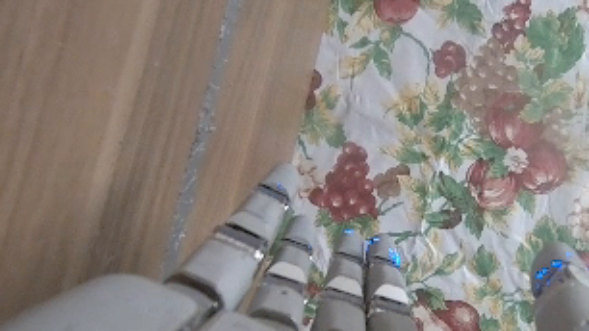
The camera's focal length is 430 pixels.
Of pixel [118, 197] and pixel [505, 133], the shallower in depth is pixel [118, 197].
Of pixel [249, 52] and pixel [426, 31], the shallower in depth is pixel [249, 52].
Of pixel [203, 68] and pixel [384, 233], the shallower in depth is pixel [203, 68].
The 3D distance between pixel [505, 133] and pixel [426, 31] comes to 15.2 centimetres.
Measured from the camera, pixel [301, 118] is 53.8 centimetres away.
From pixel [118, 197] to pixel [249, 52] it is 15.4 centimetres.
Straight-line distance, pixel [203, 68] to pixel [301, 118]: 27.0 centimetres.
